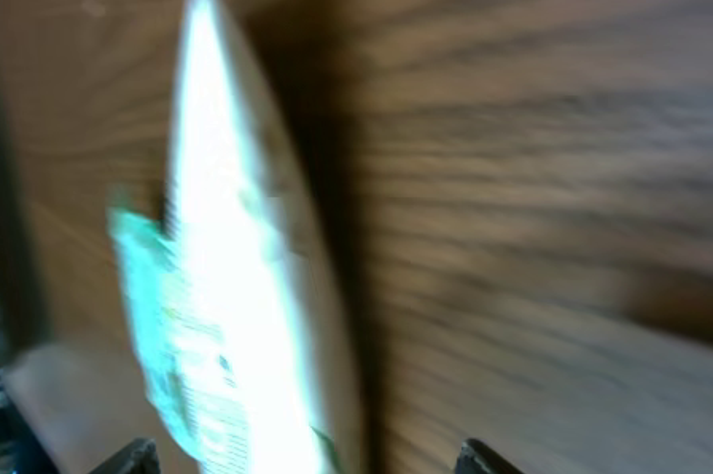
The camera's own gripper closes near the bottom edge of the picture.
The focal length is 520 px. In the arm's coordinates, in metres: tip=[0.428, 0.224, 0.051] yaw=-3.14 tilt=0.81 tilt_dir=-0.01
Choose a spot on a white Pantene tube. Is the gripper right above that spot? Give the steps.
White Pantene tube: at (236, 314)
Where the gripper would land: (473, 350)
Offset right in the image ~ -0.051 m
Offset up in the image ~ 0.004 m
Image right, in the arm's axes = (cos(yaw), sin(yaw)) = (cos(-3.14), sin(-3.14)) = (-1.000, -0.002)
Image up, in the arm's axes = (-sin(yaw), cos(yaw)) = (0.002, -1.000)
Move = offset right * image right + offset up * image up = -0.051 * (-1.000, -0.002) + 0.004 * (0.002, -1.000) = (0.051, -0.004) m
Goal = tip + move = (0.428, 0.224) + (0.051, -0.004) = (0.479, 0.220) m
Distance to move = sqrt(0.051**2 + (-0.004)**2) = 0.051 m
Lined up (within 0.02 m)? 0.051 >= 0.02, so no
